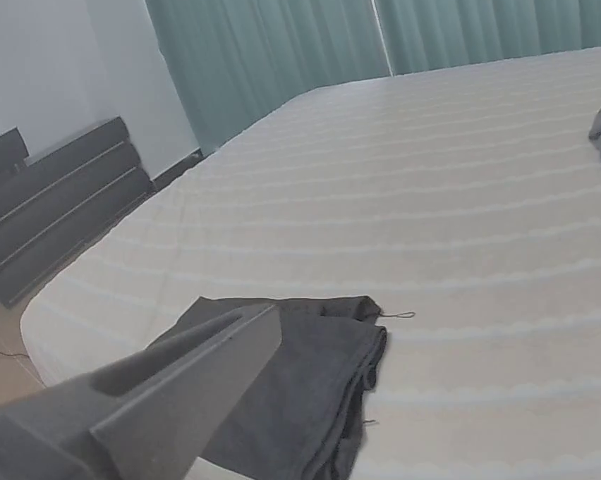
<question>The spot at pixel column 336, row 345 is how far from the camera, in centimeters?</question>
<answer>44cm</answer>
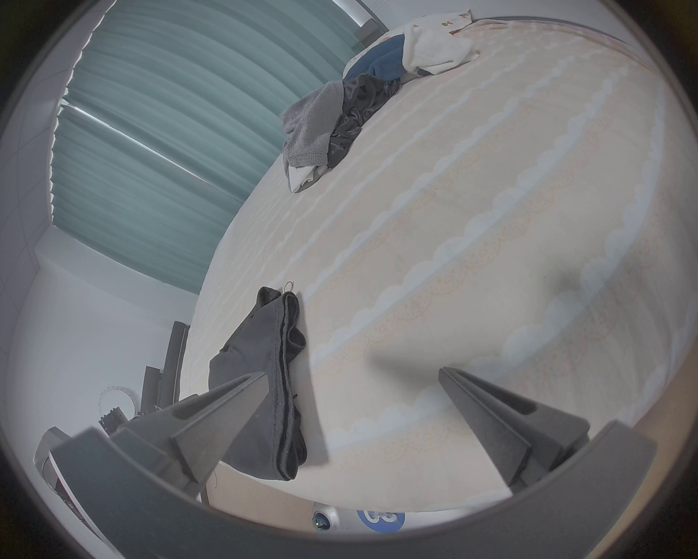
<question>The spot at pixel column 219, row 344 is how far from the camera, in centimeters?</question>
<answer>41cm</answer>
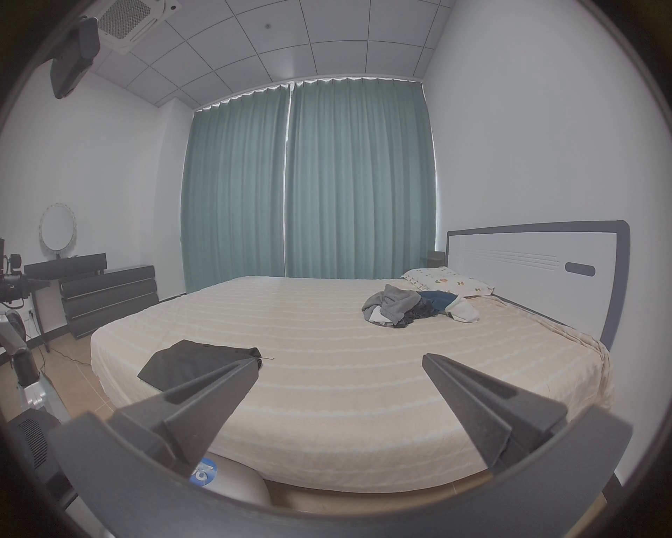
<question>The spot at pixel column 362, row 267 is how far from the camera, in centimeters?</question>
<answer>198cm</answer>
